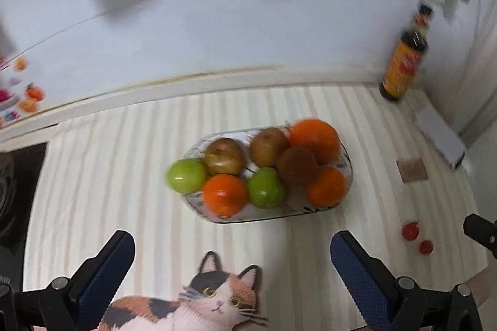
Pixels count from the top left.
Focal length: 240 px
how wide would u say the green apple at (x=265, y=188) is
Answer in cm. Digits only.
5

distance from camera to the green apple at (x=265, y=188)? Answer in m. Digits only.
0.33

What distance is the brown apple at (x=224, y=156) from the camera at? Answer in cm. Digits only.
35

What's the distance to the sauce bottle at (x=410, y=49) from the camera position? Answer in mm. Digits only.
327

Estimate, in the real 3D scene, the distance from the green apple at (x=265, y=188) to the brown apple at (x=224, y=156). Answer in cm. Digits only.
8

